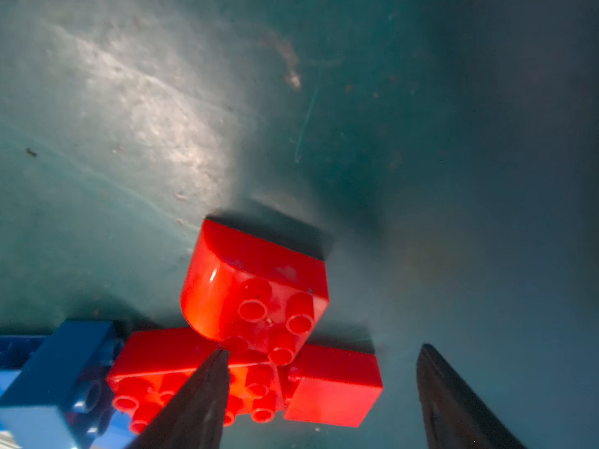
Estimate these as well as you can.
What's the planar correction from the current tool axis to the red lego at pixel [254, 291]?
Left by 0.020 m / up by 0.027 m.

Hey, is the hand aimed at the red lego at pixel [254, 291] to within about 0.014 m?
Nope.

